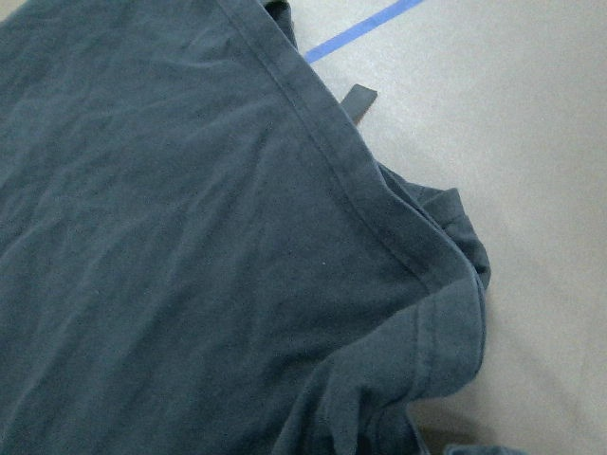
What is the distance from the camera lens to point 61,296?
25.6 cm

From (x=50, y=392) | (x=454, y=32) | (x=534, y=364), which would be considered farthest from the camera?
(x=454, y=32)

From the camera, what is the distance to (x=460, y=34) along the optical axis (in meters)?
0.261

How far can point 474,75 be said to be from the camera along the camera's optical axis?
0.814 ft

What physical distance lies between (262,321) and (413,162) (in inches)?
4.58

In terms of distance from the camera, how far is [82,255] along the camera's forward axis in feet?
0.866

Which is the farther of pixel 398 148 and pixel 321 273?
pixel 398 148

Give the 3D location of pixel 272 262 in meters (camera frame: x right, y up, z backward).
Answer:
(-0.017, -0.019, -0.230)

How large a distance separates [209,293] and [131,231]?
67 millimetres

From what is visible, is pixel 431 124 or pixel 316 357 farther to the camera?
pixel 431 124

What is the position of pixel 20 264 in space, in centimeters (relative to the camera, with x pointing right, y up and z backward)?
(-17.6, -2.4, -27.1)

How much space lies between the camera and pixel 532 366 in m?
0.188

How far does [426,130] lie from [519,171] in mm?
53

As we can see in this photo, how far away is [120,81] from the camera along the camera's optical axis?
31.2cm

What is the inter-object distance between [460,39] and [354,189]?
11.6 cm

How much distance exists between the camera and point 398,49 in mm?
267

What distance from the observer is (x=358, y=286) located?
21.5 cm

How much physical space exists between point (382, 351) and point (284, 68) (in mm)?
182

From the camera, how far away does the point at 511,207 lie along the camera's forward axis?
216 mm

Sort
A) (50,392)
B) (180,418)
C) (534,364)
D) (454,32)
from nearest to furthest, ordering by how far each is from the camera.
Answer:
(534,364)
(180,418)
(50,392)
(454,32)

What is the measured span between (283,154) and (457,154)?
0.096m

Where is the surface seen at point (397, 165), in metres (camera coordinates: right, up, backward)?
(0.051, 0.033, -0.239)

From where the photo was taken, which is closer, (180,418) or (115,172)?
(180,418)
